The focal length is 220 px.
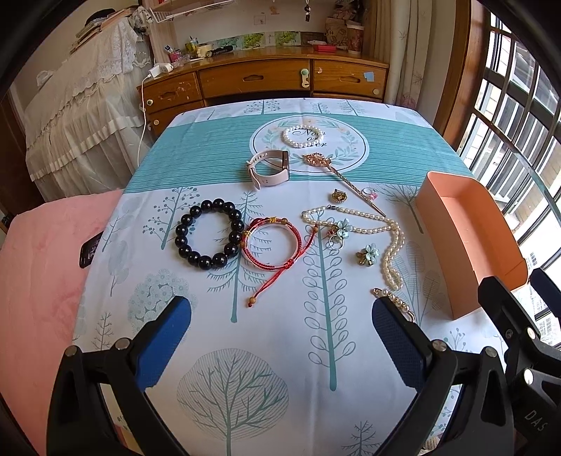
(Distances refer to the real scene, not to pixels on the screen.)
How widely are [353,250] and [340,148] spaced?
0.624 ft

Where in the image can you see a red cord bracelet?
[272,242]

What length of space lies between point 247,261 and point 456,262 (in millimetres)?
223

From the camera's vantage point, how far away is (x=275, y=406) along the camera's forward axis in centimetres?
13.9

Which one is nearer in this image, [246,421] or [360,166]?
[246,421]

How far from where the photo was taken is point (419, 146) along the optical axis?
0.33m

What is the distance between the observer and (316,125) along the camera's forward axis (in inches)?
14.53

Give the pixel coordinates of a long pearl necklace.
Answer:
(394, 251)

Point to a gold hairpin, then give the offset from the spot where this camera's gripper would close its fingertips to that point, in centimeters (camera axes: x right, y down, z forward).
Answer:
(345, 179), offset (8.9, -11.3, 14.0)

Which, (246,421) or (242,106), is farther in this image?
(242,106)

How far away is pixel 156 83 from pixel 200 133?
2.403 ft

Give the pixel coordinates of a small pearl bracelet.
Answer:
(303, 136)

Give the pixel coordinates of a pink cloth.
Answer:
[42, 260]

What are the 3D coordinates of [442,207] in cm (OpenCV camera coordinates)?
(18.2, -3.4, 18.9)

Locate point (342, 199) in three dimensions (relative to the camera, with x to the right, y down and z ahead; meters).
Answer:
(0.077, -0.047, 0.253)

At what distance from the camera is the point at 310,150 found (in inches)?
12.63

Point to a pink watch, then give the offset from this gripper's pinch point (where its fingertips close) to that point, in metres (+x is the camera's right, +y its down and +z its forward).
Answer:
[270,168], offset (-0.012, -0.134, 0.168)

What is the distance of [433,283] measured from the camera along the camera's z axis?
18.6cm

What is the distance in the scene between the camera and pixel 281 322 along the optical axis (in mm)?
182

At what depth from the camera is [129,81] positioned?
0.71 meters

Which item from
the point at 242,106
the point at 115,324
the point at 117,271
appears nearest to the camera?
the point at 115,324

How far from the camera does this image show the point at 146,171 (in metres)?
0.33

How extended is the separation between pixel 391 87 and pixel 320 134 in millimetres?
736
